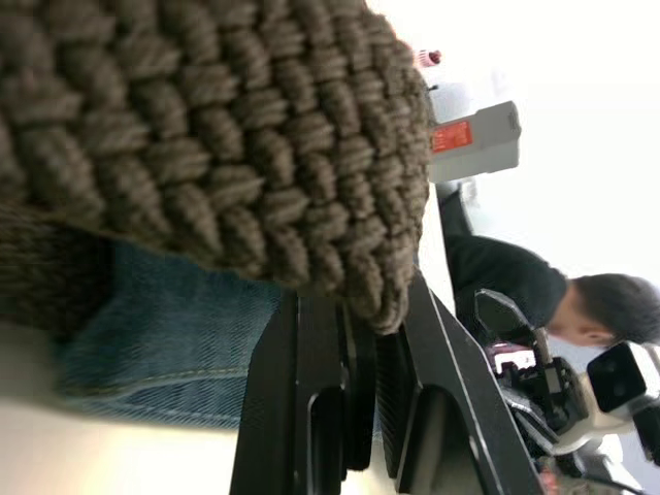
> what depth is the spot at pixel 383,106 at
It's roughly 6.0 centimeters from the lens.
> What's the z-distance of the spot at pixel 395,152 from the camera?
Roughly 6.2 centimeters.
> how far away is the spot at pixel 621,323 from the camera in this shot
Its depth is about 85.8 centimeters.
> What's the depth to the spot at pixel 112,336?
That's 11.0 centimeters.
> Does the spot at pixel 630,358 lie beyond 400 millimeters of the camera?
No.
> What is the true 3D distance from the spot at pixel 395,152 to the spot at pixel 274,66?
Estimated: 2.1 centimeters.
